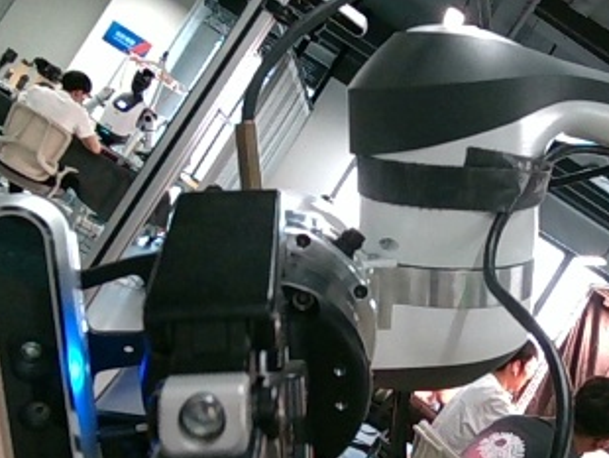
[request] Out of the spot at (435, 148) and the spot at (313, 321), which one is the farther away?
[A] the spot at (435, 148) [B] the spot at (313, 321)
[reply] [A] the spot at (435, 148)
[request] In terms of distance to the camera, which is greater: the spot at (203, 258) or the spot at (460, 272)?
[A] the spot at (460, 272) [B] the spot at (203, 258)
[reply] [A] the spot at (460, 272)
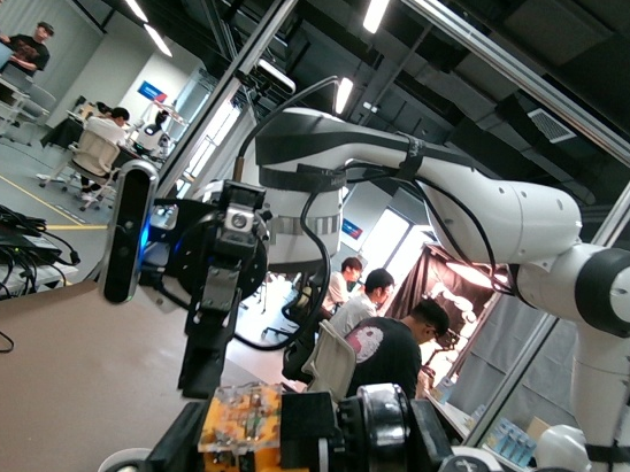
[request] Out of the spot at (519, 369) and the spot at (525, 202), which one is the farther away?
[A] the spot at (525, 202) [B] the spot at (519, 369)
[reply] [B] the spot at (519, 369)
[request] In terms of distance to the camera, which is greater: the spot at (302, 242) or the spot at (76, 303)?
[A] the spot at (302, 242) [B] the spot at (76, 303)
[reply] [B] the spot at (76, 303)
